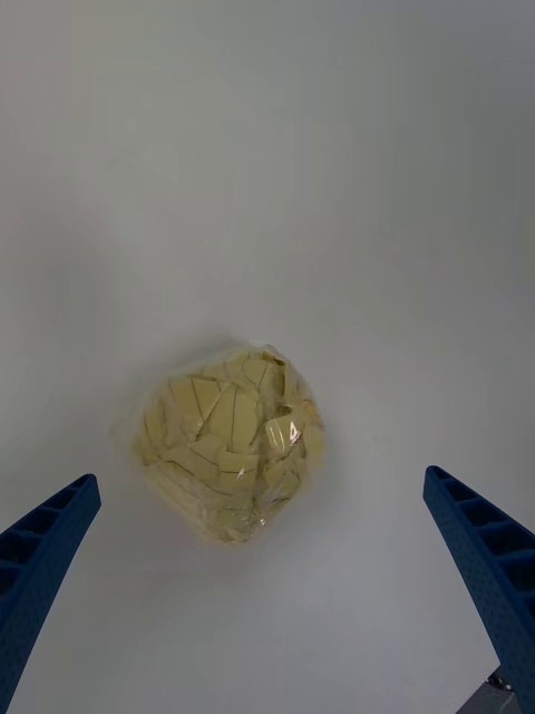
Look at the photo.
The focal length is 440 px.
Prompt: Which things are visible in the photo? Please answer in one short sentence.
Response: A crumpled, pale yellow item that appears to be wrapped in clear plastic, two blue gripper fingers, a pale surface and part of a dark object in the bottom right corner are visible.

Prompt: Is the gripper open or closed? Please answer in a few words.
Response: The gripper is open.

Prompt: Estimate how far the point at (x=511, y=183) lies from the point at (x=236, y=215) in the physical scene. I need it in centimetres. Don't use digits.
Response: fifteen centimetres

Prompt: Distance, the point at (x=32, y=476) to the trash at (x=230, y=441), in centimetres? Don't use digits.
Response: ten centimetres

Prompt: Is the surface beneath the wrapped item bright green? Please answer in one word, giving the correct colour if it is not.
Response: White.

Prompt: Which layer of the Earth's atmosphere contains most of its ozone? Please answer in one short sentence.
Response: Most of the ozone is found in the stratosphere.

